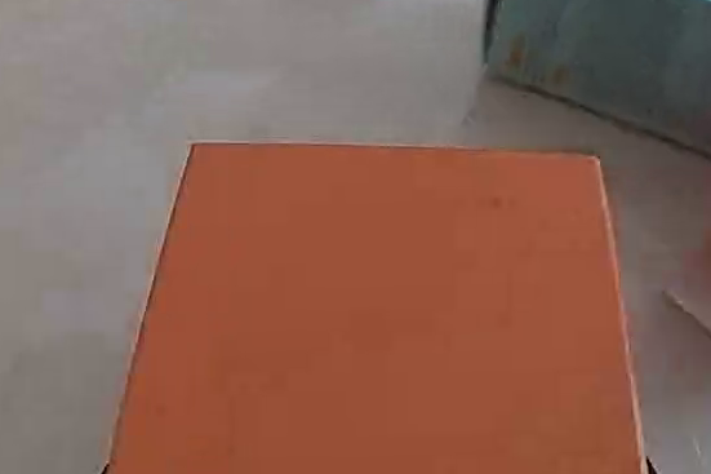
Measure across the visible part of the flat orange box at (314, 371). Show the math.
True size ≈ 6.6 cm
Edge pixels: (130, 366), (633, 382)
Apparent size = √((633 − 130)² + (382 − 366)²) = 503 px
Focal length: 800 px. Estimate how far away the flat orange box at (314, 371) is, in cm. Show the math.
Distance from the camera = focal length × true size ÷ apparent size = 800 × 6.6 ÷ 503 = 10.5 cm
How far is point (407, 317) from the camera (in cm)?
10.6
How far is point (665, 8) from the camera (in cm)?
17.5
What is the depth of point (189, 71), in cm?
20.5
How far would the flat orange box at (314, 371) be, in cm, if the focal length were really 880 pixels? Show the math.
Distance from the camera = focal length × true size ÷ apparent size = 880 × 6.6 ÷ 503 = 11.5 cm
